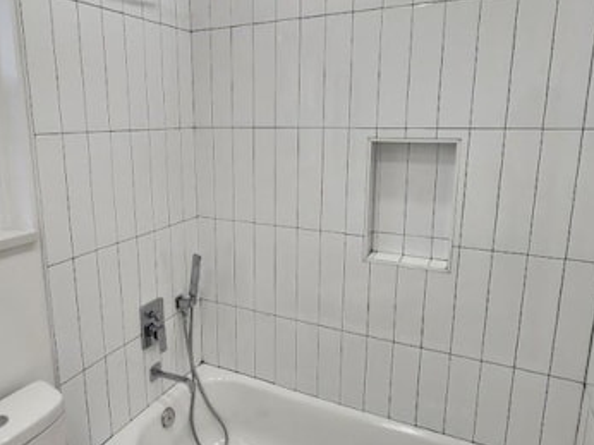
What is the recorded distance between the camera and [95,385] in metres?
1.61

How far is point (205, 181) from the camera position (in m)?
2.05

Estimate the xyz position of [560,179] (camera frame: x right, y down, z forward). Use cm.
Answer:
(81, -14, 156)

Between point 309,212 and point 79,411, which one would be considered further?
point 309,212

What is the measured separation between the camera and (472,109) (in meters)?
1.61

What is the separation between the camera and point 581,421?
165 cm

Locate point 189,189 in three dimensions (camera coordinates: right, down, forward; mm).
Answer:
(-487, -147, 2031)

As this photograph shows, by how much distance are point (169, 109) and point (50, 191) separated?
2.14ft

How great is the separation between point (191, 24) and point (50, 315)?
50.4 inches

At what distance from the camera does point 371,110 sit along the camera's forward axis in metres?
1.72

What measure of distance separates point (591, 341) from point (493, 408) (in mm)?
409

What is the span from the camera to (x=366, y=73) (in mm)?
1703

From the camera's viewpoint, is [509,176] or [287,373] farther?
[287,373]

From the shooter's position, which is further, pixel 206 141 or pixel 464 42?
pixel 206 141

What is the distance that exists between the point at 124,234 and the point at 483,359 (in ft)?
4.51

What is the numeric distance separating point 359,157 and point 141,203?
2.78 ft

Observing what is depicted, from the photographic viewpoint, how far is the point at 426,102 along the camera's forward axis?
5.42 ft

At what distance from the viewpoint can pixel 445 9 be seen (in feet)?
5.14

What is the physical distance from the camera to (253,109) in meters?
1.89

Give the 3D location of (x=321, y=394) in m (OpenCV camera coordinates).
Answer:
(0.09, 0.74, 2.05)

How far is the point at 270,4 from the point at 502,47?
831 millimetres
